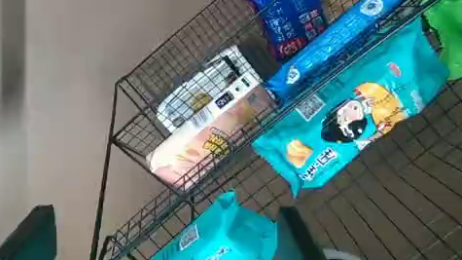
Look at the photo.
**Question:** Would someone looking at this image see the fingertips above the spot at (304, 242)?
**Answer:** Yes.

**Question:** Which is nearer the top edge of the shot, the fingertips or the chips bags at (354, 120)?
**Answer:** The chips bags at (354, 120).

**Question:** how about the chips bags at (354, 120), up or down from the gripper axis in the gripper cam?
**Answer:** Up.

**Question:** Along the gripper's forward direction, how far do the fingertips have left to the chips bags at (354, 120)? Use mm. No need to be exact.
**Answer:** 68 mm.

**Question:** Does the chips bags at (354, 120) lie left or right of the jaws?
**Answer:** Right.

